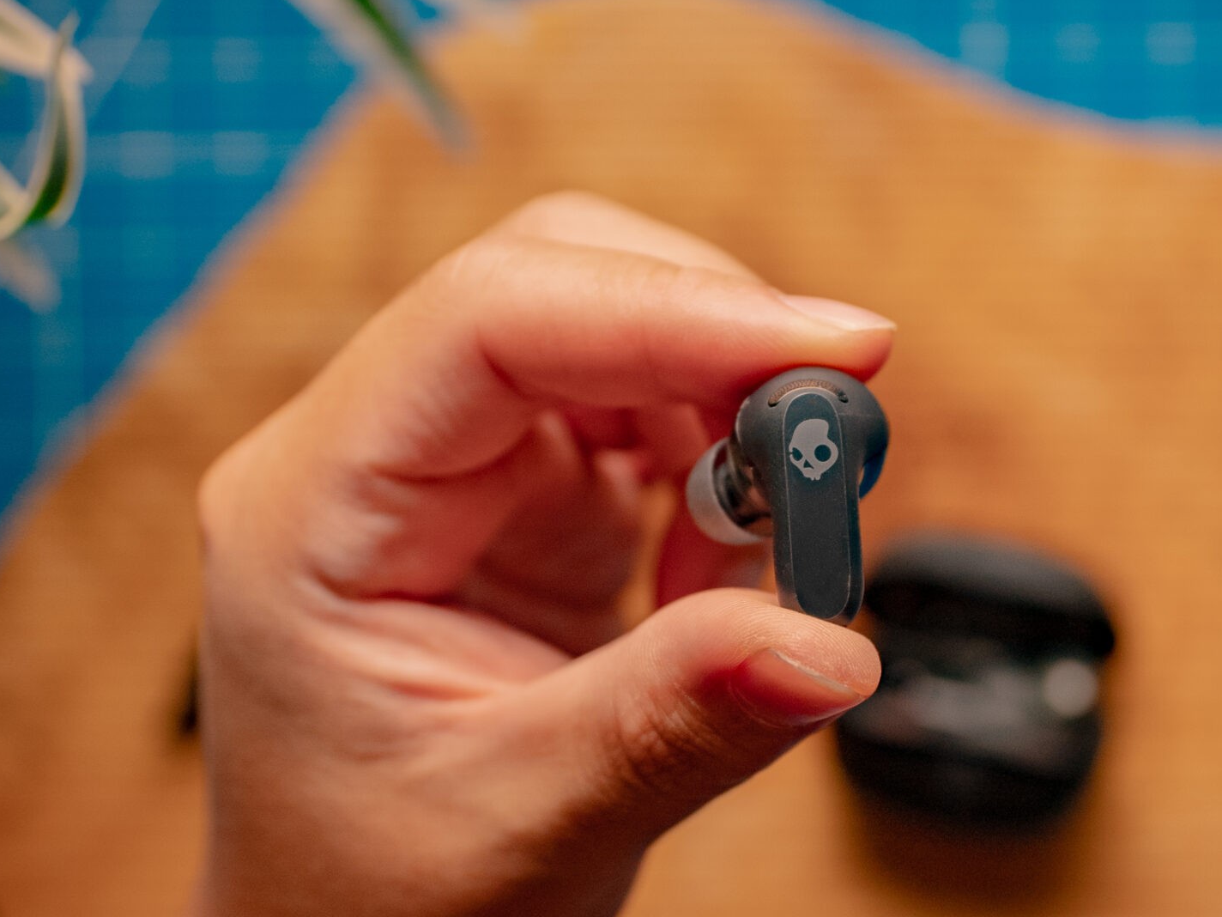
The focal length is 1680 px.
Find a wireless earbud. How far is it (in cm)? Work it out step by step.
Location: (798, 484)
Opposite edges: (798, 370), (798, 610)
Apparent span = 610 - 370 = 240 px
True span ≈ 3.0 cm
Depth = focal length × true span / apparent span = 1680 × 3.0 / 240 = 21.0 cm
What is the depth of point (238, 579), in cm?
27.0
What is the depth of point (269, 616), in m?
0.27
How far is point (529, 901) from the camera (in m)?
0.26
